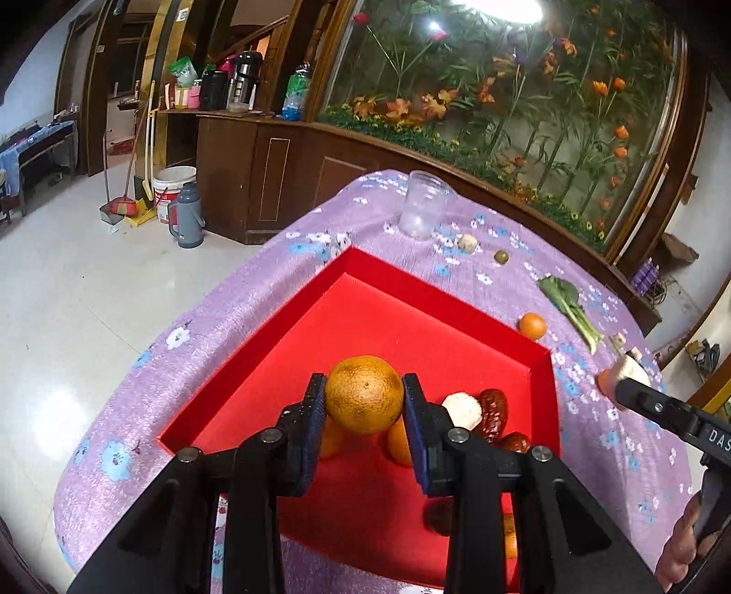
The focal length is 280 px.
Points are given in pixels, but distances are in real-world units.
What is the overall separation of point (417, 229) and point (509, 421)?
0.288 metres

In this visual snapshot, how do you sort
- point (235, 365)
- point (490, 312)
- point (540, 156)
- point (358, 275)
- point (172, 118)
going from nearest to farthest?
point (235, 365) < point (358, 275) < point (490, 312) < point (540, 156) < point (172, 118)

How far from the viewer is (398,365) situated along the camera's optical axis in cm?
21.7

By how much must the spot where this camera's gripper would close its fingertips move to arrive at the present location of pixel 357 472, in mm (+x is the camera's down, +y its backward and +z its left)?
(63, -16, 4)

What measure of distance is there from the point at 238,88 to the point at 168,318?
1294 millimetres

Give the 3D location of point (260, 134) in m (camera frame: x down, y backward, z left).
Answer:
(-0.823, -1.081, 0.493)

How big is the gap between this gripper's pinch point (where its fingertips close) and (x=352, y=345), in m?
0.090

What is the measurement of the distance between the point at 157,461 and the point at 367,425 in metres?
0.126

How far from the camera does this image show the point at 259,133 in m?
1.076

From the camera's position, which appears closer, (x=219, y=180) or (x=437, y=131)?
(x=437, y=131)

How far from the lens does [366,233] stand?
13.95 inches

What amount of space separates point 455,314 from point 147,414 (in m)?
0.265

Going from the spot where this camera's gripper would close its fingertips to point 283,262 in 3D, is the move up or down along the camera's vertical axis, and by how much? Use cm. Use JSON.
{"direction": "up", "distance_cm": 7.9}

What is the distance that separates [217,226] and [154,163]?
741 mm

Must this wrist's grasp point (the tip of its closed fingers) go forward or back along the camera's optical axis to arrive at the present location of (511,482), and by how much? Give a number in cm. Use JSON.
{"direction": "back", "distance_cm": 7.1}

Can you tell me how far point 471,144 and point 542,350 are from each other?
4.065 ft

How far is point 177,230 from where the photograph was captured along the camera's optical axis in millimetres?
1277

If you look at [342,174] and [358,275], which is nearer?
[358,275]

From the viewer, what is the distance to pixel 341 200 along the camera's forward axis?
0.421 meters

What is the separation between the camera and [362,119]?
113.1 cm

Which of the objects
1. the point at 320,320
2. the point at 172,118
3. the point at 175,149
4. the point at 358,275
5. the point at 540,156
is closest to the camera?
the point at 320,320

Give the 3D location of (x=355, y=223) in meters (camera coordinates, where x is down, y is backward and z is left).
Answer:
(-0.113, -0.363, 0.012)

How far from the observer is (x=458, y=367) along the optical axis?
0.768 feet

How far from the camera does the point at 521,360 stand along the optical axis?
0.258 m

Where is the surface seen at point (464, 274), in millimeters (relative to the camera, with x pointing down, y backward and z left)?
(-46, -365, -136)

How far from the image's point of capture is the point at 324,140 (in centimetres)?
118.5

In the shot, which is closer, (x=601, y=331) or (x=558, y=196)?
(x=601, y=331)
